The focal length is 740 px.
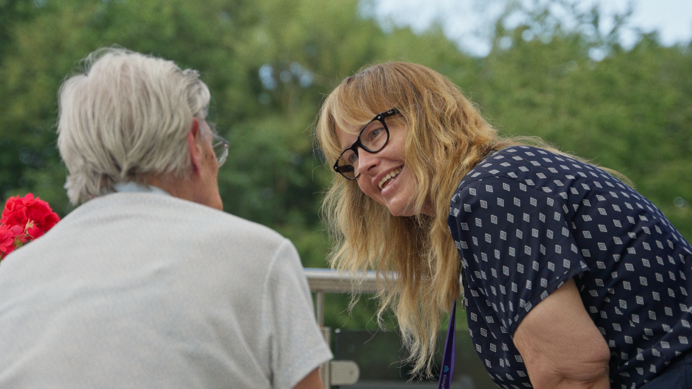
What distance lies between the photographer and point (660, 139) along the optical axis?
65.9 ft

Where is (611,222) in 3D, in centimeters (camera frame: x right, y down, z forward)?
(56, 6, 158)

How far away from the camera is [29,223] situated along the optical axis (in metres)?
2.19

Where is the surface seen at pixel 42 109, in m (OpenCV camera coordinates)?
(-7.98, -2.23, 19.23)

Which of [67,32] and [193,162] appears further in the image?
[67,32]

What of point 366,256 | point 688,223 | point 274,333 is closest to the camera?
point 274,333

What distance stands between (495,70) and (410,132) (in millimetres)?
20165

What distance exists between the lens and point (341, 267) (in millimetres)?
2584

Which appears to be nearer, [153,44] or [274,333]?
[274,333]

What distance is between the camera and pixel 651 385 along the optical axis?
1.55m

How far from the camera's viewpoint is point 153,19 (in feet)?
71.0

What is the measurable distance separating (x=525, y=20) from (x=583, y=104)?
372 cm

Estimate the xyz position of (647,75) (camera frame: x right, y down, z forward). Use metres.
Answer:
(8.03, -3.17, 20.05)

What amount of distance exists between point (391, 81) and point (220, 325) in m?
1.11

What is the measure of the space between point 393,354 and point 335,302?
14.8m

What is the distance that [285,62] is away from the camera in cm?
2548

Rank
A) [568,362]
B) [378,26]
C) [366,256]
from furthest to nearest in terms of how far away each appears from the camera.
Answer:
[378,26] > [366,256] > [568,362]

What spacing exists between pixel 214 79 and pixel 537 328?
2233 cm

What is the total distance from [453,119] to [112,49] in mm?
934

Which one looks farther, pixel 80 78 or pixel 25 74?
pixel 25 74

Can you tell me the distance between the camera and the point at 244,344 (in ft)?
4.13

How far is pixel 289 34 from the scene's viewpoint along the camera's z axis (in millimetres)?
25223

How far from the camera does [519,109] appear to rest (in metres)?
20.2
